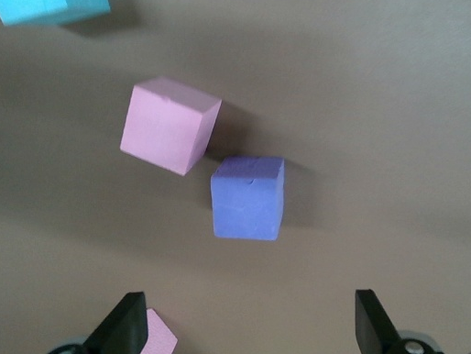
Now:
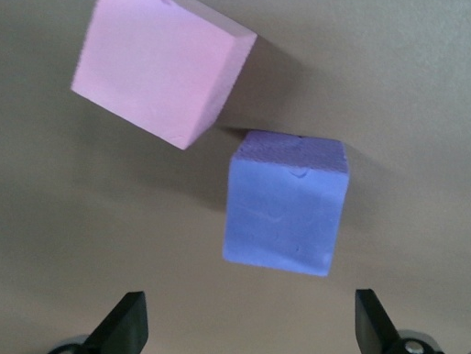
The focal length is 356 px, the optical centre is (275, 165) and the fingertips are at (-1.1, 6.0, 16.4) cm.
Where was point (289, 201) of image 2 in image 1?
[246, 198]
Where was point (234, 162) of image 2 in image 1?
[212, 179]
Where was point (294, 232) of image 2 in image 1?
[252, 216]
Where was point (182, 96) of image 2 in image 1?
[179, 147]
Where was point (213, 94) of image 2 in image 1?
[196, 143]
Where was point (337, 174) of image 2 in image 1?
[270, 179]
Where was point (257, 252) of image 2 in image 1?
[234, 230]
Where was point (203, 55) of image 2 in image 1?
[188, 124]
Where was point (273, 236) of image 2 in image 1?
[241, 219]
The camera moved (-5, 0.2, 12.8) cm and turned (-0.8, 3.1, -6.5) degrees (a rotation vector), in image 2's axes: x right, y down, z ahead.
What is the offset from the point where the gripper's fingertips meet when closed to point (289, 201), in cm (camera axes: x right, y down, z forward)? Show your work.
In image 1: (246, 198)
Lens distortion: small
With the camera's turn undone = (246, 198) rotated by (0.8, -3.1, 6.5) degrees = (223, 189)
Shift in x = 223 - 289 = -66 px
Pixels from centre = 223 - 275 = -52 px
Depth = (focal length * move right - pixels from centre * move ahead) / shift = (356 * (-5) - (-52) * 12.8) / (-66) = (-1780 - (-665.6)) / (-66) = -1114.4 / (-66) = 16.9 cm
Right of the camera = (x - centre x) * depth / focal length = (289 - 275) * 16.9 / 356 = 0.7 cm
Down from the camera = (y - centre y) * depth / focal length = (201 - 165) * 16.9 / 356 = 1.7 cm
From the fingertips = (right, down, depth) - fingertips = (0.7, 1.7, 16.9) - (-1.1, 6.0, 16.4) = (1.8, -4.3, 0.5) cm
Between the fingers? no
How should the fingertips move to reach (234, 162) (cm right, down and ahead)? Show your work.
In image 1: (212, 179)
Lens distortion: small
With the camera's turn undone = (212, 179) rotated by (0.8, -3.1, 6.5) degrees = (191, 166)
Shift in x = 191 - 234 = -43 px
Pixels from centre = 191 - 275 = -84 px
Depth = (focal length * move right - pixels from centre * move ahead) / shift = (356 * (-5) - (-84) * 12.8) / (-43) = (-1780 - (-1075.2)) / (-43) = -704.8 / (-43) = 16.4 cm
Right of the camera = (x - centre x) * depth / focal length = (234 - 275) * 16.4 / 356 = -1.9 cm
Down from the camera = (y - centre y) * depth / focal length = (162 - 165) * 16.4 / 356 = -0.1 cm
From the fingertips = (right, down, depth) - fingertips = (-1.9, -0.1, 16.4) - (-1.1, 6.0, 16.4) = (-0.8, -6.1, 0.0) cm
Between the fingers? no
